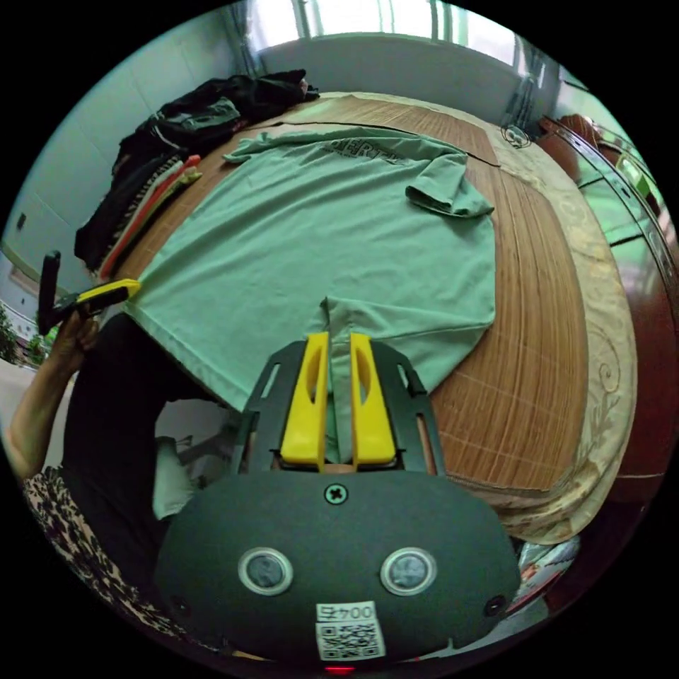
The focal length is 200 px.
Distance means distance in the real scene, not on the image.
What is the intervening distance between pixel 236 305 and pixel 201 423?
24.75 inches

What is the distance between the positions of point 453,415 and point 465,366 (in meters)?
0.055

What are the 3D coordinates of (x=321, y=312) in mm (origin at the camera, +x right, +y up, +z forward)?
(-19, 33, 208)

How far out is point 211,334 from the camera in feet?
0.682

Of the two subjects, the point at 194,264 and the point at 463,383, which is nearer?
the point at 463,383

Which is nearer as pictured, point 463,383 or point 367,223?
point 463,383

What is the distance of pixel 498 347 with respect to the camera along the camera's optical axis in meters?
0.189

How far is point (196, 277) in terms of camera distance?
0.237m

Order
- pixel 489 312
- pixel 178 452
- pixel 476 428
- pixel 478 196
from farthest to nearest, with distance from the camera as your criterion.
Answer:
pixel 178 452
pixel 478 196
pixel 489 312
pixel 476 428

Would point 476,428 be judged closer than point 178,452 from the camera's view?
Yes

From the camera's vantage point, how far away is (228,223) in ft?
0.846

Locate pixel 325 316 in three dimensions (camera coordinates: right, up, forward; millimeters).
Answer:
(-16, 29, 207)

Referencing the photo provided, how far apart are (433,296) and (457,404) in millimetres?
122

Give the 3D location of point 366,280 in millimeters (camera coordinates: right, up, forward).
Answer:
(30, 73, 217)

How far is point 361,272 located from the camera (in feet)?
0.723

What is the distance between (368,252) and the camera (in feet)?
0.748

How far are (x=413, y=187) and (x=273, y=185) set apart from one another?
24.7 cm

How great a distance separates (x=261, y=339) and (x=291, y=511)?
0.185 m

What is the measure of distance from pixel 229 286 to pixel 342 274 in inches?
5.77

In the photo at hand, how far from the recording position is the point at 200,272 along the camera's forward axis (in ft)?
0.783

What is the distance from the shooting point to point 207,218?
0.274m

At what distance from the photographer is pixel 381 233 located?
236mm

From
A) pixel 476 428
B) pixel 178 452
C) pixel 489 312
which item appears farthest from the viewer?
pixel 178 452
